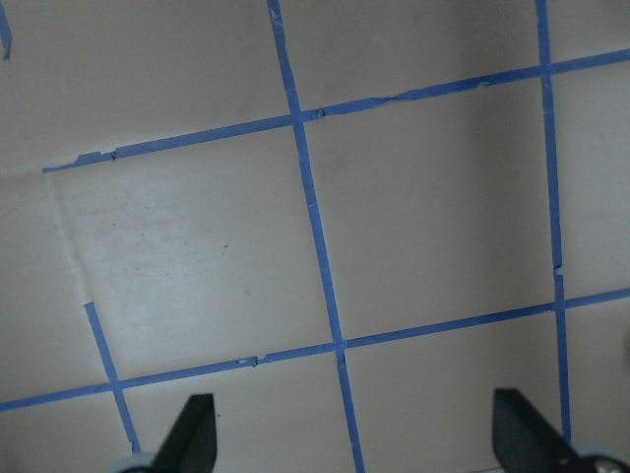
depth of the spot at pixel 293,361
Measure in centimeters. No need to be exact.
50 centimeters
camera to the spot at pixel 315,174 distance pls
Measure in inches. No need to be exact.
18 inches
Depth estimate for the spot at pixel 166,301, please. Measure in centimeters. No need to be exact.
48 centimeters
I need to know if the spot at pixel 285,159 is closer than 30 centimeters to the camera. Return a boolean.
false
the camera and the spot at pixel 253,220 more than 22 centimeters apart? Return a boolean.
true
